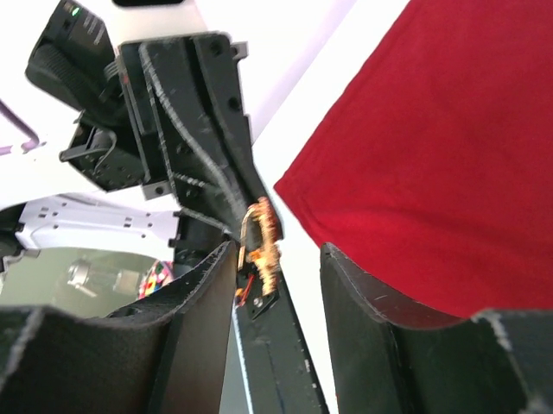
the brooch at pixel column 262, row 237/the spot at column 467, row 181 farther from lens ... The spot at column 467, row 181.
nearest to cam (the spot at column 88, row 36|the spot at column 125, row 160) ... The spot at column 88, row 36.
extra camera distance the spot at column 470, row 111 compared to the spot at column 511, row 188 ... 5.5 centimetres.
